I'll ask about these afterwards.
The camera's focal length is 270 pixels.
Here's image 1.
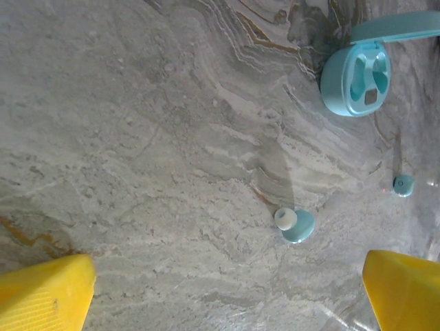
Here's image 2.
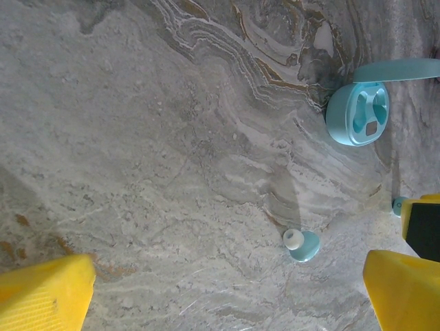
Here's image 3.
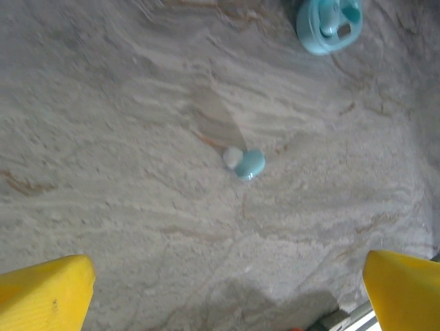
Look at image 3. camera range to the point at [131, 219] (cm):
14.5
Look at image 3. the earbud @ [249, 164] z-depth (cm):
16.6
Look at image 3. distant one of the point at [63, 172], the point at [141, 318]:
point at [141, 318]
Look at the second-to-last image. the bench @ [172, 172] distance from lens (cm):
11.3
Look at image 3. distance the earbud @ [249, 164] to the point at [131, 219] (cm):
7.5
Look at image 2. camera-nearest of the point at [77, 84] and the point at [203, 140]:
point at [77, 84]
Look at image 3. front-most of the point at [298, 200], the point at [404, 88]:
point at [298, 200]
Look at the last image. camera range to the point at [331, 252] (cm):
23.9
